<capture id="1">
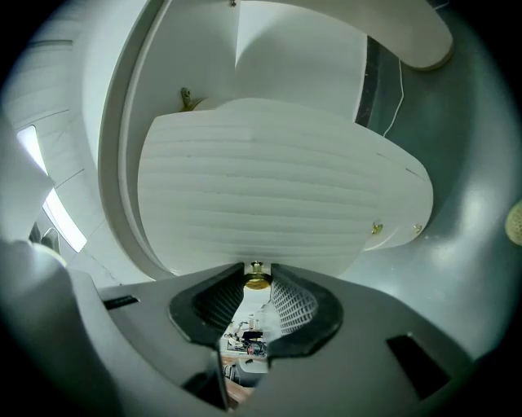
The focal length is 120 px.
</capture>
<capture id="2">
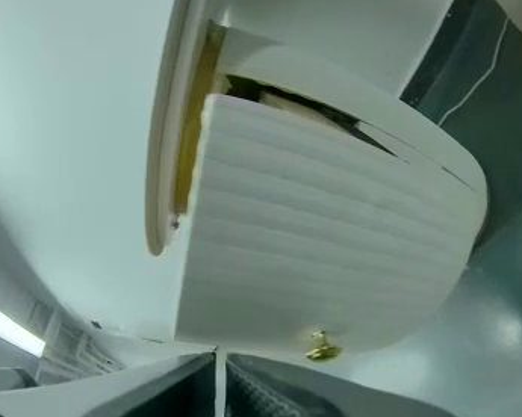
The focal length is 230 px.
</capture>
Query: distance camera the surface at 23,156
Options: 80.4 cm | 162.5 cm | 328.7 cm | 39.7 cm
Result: 80.4 cm
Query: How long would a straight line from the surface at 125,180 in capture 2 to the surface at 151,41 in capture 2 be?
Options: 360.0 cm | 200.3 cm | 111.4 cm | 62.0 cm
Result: 62.0 cm
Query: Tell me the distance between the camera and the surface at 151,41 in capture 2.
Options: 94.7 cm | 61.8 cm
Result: 61.8 cm
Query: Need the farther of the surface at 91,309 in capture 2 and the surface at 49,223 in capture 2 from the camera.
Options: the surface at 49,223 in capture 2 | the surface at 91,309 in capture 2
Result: the surface at 91,309 in capture 2
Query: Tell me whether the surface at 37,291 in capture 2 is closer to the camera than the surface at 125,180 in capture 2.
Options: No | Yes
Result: No
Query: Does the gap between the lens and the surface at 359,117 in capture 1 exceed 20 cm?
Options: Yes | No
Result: Yes
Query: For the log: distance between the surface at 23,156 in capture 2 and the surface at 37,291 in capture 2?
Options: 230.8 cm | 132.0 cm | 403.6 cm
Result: 230.8 cm
